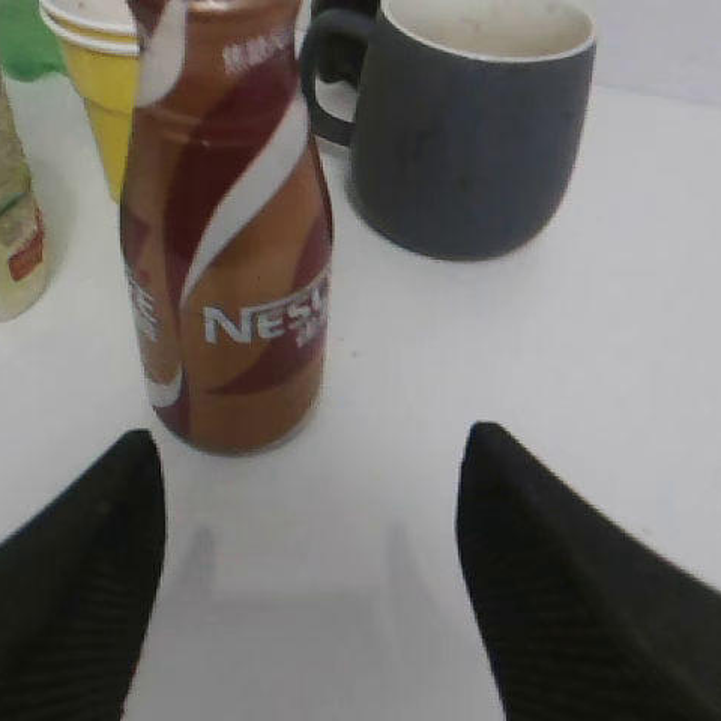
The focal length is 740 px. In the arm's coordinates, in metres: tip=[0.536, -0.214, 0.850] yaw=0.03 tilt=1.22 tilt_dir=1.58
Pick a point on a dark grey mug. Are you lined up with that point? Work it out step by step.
Dark grey mug: at (470, 128)
Going straight down, the gripper lands at: (292, 686)
Offset right in the picture: about 0.058 m
Offset up in the picture: about 0.159 m
Picture right, in the arm's axes = (cos(yaw), sin(yaw)) = (cos(0.03), sin(0.03)) = (1.000, 0.030)
Picture up, in the arm's axes = (-sin(yaw), cos(yaw)) = (-0.030, 1.000)
Move = offset right * picture right + offset up * picture up = 0.058 * (1.000, 0.030) + 0.159 * (-0.030, 1.000) = (0.053, 0.161) m
New position = tip + move = (0.536, -0.214) + (0.053, 0.161) = (0.589, -0.053) m
Length of the move = sqrt(0.053^2 + 0.161^2) = 0.169 m
Lined up (within 0.02 m)? 0.169 >= 0.02, so no
